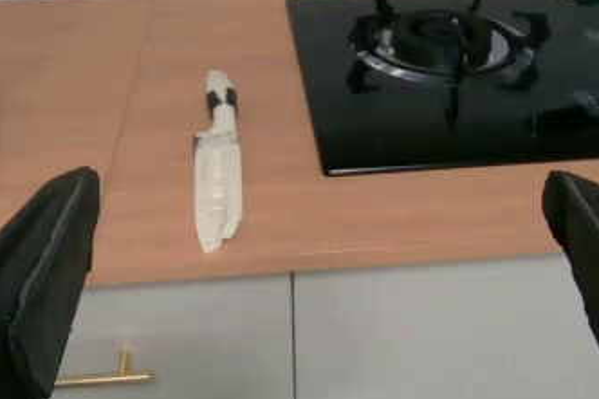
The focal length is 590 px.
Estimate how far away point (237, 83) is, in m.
0.679
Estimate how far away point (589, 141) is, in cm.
59.0
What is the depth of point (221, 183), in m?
0.519
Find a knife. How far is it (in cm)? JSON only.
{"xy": [219, 204], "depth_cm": 49.8}
